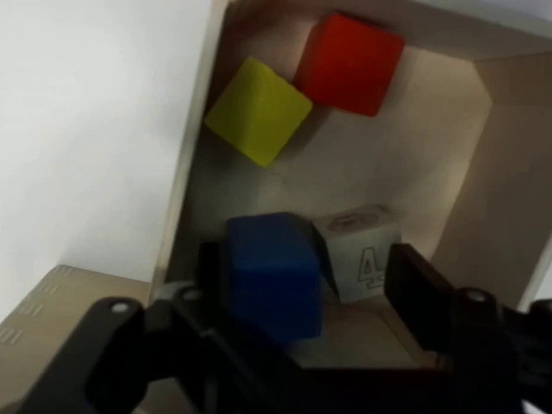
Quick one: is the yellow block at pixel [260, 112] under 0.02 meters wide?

No

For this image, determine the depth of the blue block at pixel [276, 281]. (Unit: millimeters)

I'd say 153 millimeters.

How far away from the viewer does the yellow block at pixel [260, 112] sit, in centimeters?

The depth is 16.2 centimeters.

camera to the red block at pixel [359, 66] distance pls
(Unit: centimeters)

Close to 15.9 centimeters.

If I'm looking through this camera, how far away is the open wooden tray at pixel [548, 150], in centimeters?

The camera is 15.7 centimeters from the open wooden tray at pixel [548, 150].

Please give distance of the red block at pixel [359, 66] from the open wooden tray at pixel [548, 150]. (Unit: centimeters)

7.4 centimeters or so.

